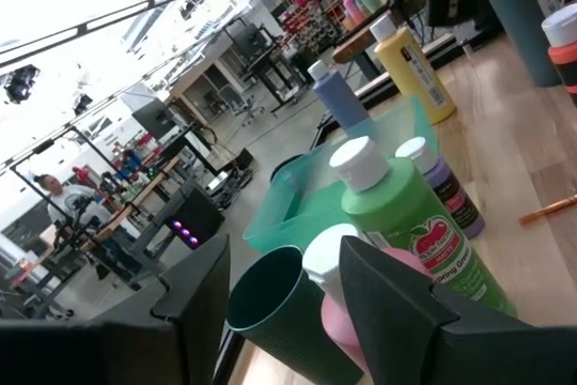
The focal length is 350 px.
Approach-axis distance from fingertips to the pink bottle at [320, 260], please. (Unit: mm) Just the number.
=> 19
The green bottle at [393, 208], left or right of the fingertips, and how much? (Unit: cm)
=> right by 6.2
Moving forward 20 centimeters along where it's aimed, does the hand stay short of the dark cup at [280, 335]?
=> nope
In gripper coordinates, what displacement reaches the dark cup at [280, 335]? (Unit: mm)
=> right by 4, then down by 115, then forward by 94
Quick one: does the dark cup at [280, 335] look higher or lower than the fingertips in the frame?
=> lower
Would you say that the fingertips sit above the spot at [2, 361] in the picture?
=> yep
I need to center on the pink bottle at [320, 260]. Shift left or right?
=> right
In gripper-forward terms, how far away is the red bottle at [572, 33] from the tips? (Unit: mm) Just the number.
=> 210
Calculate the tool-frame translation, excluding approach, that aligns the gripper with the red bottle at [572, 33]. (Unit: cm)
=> right by 24.1, then up by 8.4
